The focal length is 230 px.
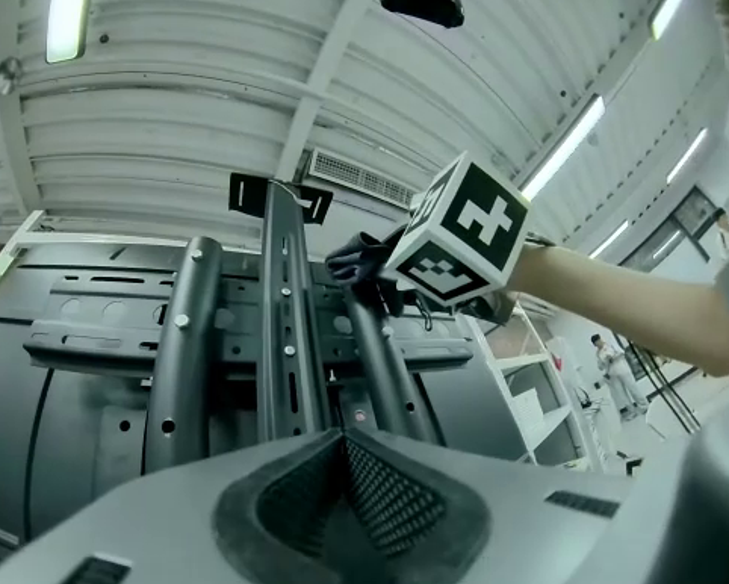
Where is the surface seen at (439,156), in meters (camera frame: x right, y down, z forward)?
(0.597, -1.061, 1.658)

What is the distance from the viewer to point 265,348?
0.758ft

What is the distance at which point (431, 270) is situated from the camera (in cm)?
15.8

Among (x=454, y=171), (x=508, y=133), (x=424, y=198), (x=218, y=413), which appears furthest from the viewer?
(x=508, y=133)

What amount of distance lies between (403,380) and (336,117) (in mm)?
1623

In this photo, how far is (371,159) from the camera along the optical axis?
1565 millimetres

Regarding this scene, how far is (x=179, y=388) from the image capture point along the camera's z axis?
130 millimetres

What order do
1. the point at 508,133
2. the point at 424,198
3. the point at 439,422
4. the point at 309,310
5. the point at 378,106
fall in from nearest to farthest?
the point at 424,198 → the point at 309,310 → the point at 439,422 → the point at 378,106 → the point at 508,133

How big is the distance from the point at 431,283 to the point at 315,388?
161 millimetres

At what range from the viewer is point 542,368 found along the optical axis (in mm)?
1570

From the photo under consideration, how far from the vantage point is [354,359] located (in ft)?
0.912

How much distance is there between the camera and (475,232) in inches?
5.21

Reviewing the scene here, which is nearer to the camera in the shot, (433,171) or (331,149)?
(331,149)

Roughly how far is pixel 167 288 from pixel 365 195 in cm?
142.6

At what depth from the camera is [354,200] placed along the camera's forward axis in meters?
1.483

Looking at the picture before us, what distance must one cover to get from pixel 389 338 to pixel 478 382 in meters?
0.357

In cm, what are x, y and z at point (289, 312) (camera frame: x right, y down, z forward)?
(-9.5, 2.5, 27.9)

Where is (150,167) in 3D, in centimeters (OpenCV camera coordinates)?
(-142.1, -91.0, 108.5)

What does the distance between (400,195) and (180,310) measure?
160.3cm

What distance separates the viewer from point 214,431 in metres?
0.188

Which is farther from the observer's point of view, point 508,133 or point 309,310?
point 508,133

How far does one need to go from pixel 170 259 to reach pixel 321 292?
13.20 inches
